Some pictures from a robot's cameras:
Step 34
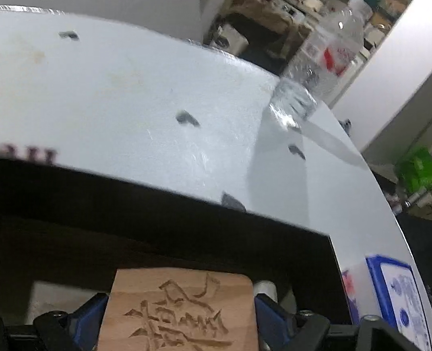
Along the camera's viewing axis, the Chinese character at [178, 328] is 0.121 metres out.
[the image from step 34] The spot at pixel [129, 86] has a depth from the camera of 0.316 metres.
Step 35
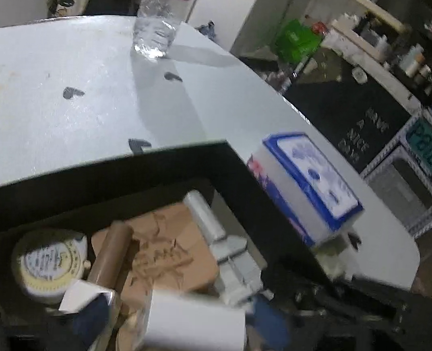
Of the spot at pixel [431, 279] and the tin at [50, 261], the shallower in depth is the tin at [50, 261].
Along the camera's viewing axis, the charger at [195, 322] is 0.126 metres out.
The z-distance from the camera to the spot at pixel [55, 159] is 0.243 metres.
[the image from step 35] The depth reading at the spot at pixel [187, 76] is 0.443 metres.
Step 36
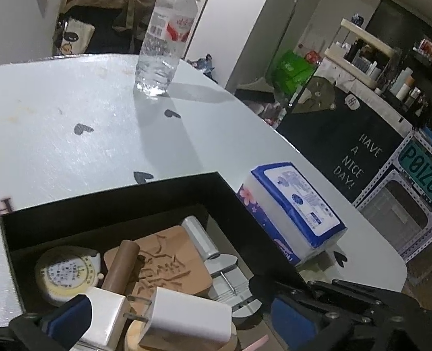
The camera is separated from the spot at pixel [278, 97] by 1.864 metres.
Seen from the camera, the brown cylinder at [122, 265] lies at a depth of 0.207 metres.
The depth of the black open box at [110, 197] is 0.217 metres.
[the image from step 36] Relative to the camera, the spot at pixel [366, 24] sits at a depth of 1.537 metres.
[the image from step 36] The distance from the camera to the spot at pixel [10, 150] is 0.289 metres.
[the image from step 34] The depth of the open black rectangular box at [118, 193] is 0.134 metres.
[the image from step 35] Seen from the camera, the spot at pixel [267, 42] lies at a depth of 1.780 metres.
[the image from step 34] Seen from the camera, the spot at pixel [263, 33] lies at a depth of 0.994 metres.
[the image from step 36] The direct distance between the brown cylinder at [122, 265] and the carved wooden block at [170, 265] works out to 0.040 metres.
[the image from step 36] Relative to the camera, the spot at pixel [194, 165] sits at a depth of 0.395 metres.
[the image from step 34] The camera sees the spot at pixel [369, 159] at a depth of 1.612 metres.
